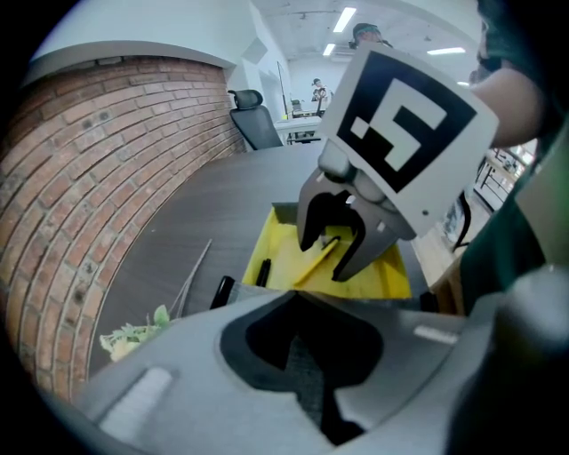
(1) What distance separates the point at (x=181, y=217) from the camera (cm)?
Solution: 36.2 centimetres
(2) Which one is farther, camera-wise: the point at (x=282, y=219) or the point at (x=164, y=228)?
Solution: the point at (x=164, y=228)
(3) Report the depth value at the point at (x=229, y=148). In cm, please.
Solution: 94.2 centimetres
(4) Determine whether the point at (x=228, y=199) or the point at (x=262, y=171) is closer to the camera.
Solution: the point at (x=228, y=199)
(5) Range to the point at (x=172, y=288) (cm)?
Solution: 20.3 centimetres
